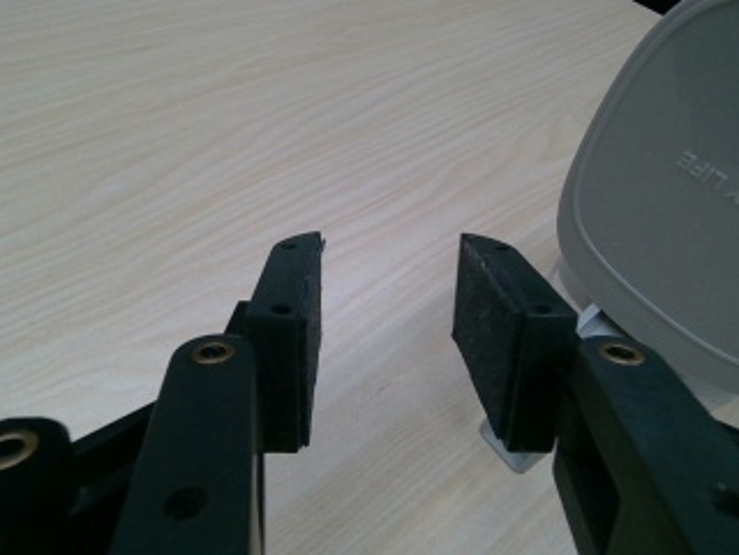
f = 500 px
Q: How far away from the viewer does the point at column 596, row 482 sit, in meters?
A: 0.073 m
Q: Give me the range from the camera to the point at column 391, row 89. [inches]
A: 14.4 in
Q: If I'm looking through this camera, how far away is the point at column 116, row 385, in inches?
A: 8.2 in
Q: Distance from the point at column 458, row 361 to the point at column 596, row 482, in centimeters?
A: 16.3 cm
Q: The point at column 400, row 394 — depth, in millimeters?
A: 222 mm
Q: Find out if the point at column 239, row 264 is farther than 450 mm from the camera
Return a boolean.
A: false
